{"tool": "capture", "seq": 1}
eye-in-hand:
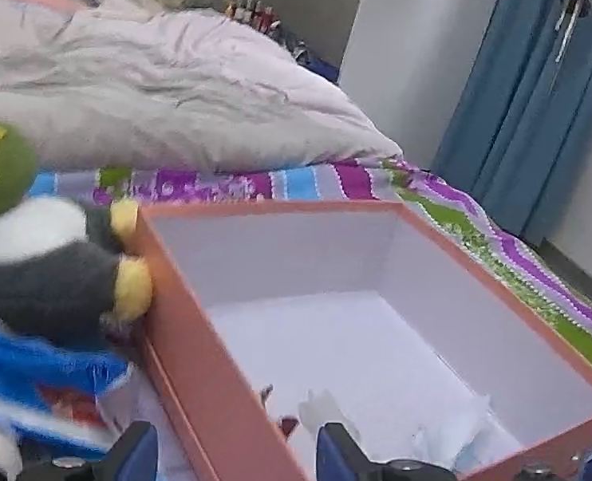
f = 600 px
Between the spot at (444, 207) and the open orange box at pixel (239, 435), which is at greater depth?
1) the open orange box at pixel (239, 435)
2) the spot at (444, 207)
2

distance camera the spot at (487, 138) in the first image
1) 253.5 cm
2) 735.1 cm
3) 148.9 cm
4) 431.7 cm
1

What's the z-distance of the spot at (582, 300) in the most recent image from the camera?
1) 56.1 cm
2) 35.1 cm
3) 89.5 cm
3

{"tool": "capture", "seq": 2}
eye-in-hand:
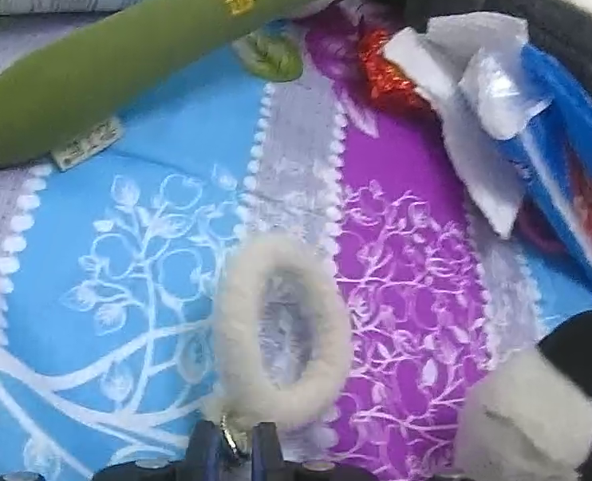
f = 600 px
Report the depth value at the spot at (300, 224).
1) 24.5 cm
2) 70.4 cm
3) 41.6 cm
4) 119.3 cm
1

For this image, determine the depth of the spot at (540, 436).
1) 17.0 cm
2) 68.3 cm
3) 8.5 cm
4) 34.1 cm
1

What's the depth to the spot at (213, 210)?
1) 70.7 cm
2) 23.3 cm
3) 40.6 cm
2

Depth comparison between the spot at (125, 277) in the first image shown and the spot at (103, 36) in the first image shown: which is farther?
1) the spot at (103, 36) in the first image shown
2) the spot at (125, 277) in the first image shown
1

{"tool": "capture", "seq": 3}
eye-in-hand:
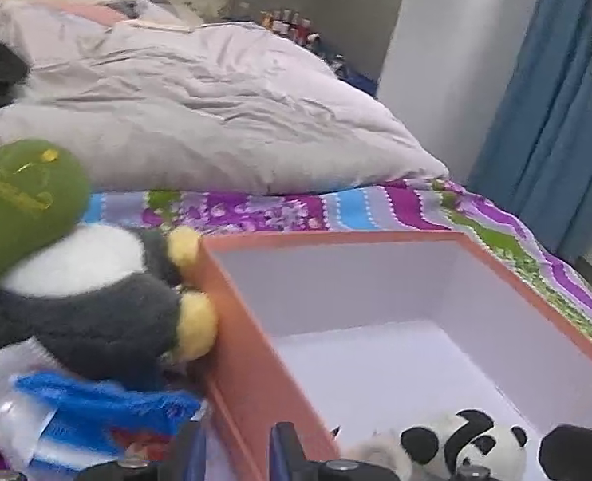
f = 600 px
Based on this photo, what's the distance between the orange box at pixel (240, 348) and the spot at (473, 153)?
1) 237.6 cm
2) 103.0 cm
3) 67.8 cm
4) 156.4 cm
1

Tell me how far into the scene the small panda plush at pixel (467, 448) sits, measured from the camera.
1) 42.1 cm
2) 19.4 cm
1

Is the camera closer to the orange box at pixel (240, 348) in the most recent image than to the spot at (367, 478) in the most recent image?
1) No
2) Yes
1

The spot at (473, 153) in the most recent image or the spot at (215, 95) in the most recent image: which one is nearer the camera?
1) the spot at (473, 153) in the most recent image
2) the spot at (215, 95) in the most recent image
2

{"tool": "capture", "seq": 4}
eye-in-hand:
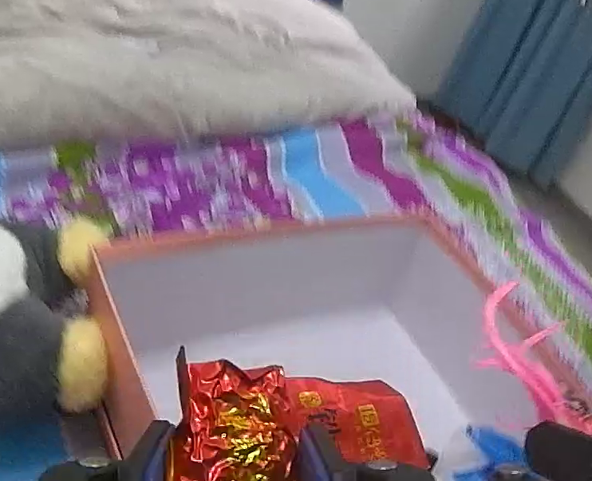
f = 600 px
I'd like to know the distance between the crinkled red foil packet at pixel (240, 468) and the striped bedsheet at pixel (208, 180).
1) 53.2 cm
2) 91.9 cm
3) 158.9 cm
1

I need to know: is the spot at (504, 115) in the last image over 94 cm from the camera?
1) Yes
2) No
1

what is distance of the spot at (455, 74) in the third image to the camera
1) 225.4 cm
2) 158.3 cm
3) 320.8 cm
1

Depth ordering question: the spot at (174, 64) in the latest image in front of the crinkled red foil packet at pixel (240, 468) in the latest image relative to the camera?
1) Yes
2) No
2

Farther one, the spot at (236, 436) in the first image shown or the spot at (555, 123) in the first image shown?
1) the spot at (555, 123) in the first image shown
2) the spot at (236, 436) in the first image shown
1

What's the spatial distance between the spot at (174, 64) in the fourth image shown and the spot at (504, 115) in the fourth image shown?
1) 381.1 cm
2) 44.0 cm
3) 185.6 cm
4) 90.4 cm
3

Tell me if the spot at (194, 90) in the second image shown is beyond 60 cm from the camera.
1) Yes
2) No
2

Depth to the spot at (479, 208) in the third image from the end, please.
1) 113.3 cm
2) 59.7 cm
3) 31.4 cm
3

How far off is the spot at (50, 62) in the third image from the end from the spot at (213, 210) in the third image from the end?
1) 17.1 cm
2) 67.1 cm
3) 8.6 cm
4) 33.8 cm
3

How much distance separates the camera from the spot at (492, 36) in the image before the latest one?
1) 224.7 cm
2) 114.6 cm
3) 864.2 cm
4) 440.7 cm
1

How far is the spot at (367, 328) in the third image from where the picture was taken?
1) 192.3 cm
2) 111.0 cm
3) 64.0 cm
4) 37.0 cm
3

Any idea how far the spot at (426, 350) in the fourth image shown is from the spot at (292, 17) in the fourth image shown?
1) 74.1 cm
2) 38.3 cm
1

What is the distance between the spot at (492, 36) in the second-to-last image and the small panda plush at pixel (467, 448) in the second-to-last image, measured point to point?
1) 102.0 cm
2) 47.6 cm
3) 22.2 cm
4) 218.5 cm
4

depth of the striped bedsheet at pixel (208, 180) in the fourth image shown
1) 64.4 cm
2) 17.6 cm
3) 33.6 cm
1

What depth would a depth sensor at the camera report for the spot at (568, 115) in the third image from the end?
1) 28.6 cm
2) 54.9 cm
1

